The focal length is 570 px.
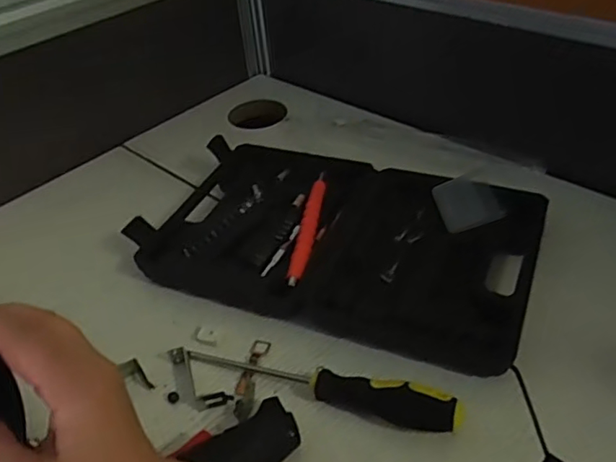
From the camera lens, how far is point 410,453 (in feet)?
1.272

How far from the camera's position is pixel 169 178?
2.176 ft

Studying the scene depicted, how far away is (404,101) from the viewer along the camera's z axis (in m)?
1.052

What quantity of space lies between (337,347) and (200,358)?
4.39 inches

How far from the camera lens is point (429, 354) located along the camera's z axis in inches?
17.41

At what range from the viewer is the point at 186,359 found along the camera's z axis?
0.460m

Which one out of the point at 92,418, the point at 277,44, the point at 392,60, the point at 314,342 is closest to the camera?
the point at 92,418

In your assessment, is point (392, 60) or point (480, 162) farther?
point (392, 60)

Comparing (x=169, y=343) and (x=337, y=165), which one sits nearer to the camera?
(x=169, y=343)

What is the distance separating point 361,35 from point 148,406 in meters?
0.806

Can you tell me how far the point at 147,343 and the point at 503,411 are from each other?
286 mm

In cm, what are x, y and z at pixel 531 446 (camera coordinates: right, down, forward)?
(15.1, 14.5, 38.7)

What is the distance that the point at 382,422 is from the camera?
40.2cm

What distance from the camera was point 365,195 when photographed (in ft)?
1.888

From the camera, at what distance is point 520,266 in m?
0.476

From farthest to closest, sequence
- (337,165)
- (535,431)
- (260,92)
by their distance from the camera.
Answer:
(260,92) → (337,165) → (535,431)

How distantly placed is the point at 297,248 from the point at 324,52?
672 millimetres

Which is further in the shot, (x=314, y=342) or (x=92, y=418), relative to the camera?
(x=314, y=342)

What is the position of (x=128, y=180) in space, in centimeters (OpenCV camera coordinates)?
(-20.5, -5.7, 65.6)

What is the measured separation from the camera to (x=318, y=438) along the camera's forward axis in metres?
0.406

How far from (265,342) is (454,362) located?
15.0 cm

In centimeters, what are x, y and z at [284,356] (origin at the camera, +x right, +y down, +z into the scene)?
(-1.9, 10.1, 46.0)

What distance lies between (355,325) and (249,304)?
95 millimetres
